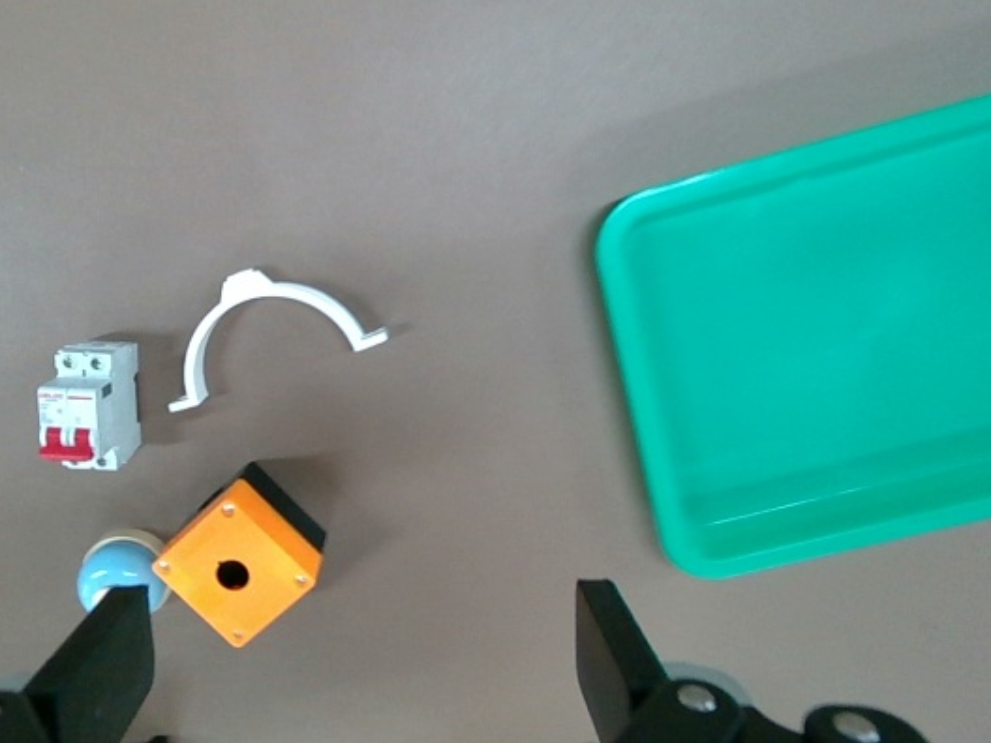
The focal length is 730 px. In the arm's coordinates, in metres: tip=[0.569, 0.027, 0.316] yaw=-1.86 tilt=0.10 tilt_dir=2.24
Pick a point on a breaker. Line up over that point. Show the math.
Breaker: at (89, 404)
Where the gripper would land: (417, 327)
Offset right in the picture ≈ -0.193 m
Offset up in the picture ≈ -0.034 m
Picture right, in the arm's axes = (cos(yaw), sin(yaw)) = (cos(-1.86), sin(-1.86)) = (-0.285, -0.958)
Picture up, in the arm's axes = (-sin(yaw), cos(yaw)) = (0.958, -0.285)
Move = offset right · picture right + offset up · picture up = -0.193 · (-0.285, -0.958) + (-0.034) · (0.958, -0.285) = (0.022, 0.195) m
Goal = tip + move = (0.569, 0.027) + (0.022, 0.195) = (0.591, 0.222) m
Length of the move = √(0.022² + 0.195²) = 0.196 m
Lined up to begin with (within 0.02 m)? 0.196 ≥ 0.02, so no
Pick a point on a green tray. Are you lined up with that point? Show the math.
Green tray: at (806, 299)
Where the gripper would land: (417, 327)
Offset right in the picture ≈ 0.251 m
Offset up in the picture ≈ 0.017 m
Picture right, in the arm's axes = (cos(yaw), sin(yaw)) = (cos(-1.86), sin(-1.86)) = (-0.285, -0.958)
Picture up, in the arm's axes = (-sin(yaw), cos(yaw)) = (0.958, -0.285)
Move = offset right · picture right + offset up · picture up = 0.251 · (-0.285, -0.958) + 0.017 · (0.958, -0.285) = (-0.055, -0.245) m
Goal = tip + move = (0.569, 0.027) + (-0.055, -0.245) = (0.514, -0.218) m
Length of the move = √((-0.055)² + (-0.245)²) = 0.251 m
Lined up (within 0.02 m)? 0.251 ≥ 0.02, so no
